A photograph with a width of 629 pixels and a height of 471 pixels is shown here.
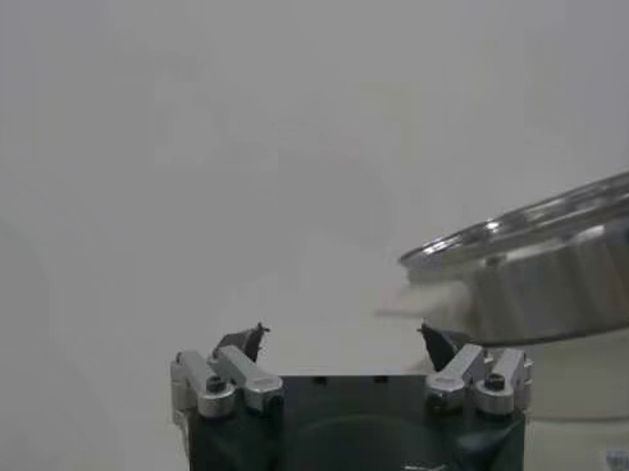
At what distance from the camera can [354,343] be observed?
654 mm

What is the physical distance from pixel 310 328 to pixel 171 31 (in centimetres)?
48.0

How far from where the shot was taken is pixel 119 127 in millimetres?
585

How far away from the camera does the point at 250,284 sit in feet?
2.04

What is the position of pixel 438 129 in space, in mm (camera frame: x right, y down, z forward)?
(216, -183, 732)

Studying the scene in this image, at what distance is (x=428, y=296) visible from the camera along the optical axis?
1.057 feet

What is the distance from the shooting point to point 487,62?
0.77 metres

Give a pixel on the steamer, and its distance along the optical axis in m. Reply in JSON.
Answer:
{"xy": [588, 263], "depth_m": 0.250}

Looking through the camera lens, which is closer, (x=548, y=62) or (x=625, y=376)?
(x=625, y=376)

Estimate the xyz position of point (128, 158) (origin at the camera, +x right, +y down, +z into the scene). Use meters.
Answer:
(-0.256, -0.107, 0.587)

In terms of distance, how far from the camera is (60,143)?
1.857 ft

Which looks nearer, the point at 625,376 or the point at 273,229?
the point at 625,376

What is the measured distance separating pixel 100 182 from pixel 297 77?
12.95 inches

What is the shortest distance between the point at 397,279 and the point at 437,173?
0.20 m

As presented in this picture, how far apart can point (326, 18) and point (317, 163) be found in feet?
0.79

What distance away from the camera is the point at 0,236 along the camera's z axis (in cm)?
54.2

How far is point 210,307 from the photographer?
0.61 metres
